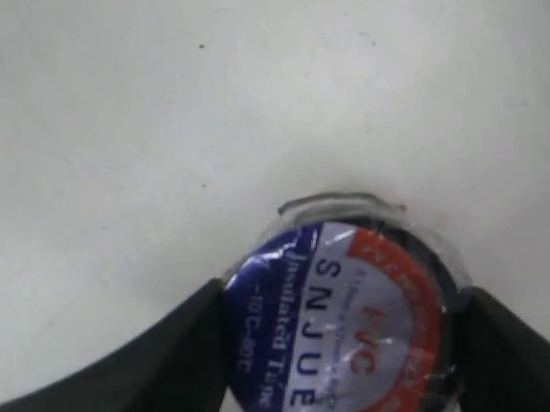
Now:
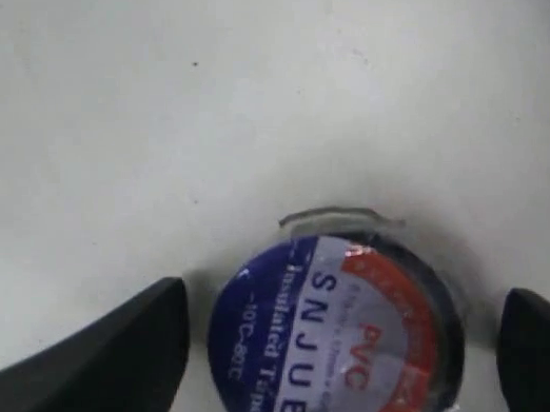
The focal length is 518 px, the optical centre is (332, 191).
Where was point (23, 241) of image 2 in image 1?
[34, 225]
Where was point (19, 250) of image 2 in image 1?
[30, 234]
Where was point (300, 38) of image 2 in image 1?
[306, 20]
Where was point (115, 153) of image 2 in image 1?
[123, 137]
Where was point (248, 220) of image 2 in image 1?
[255, 204]
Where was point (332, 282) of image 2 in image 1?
[336, 269]
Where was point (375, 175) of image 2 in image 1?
[382, 158]
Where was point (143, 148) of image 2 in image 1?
[151, 132]
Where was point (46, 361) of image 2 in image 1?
on the gripper
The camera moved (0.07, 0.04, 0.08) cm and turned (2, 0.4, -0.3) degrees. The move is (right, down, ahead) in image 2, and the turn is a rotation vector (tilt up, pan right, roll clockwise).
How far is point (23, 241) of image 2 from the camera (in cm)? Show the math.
Same point in image 1: (34, 225)
Lens distortion: small
Corrected for the turn = (34, 225) rotated by (-2, -0.4, 0.3) degrees = (28, 242)
Disparity in x = 28 − 23 = 5 px, too small to triangulate
Depth by eye ≈ 13.2 cm
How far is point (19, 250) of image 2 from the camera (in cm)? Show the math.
Same point in image 1: (30, 234)
Lens distortion: small
Corrected for the turn = (30, 234) rotated by (-2, -0.4, 0.3) degrees = (24, 251)
Disparity in x = 24 − 19 = 5 px, too small to triangulate
Depth by eye ≈ 13.2 cm
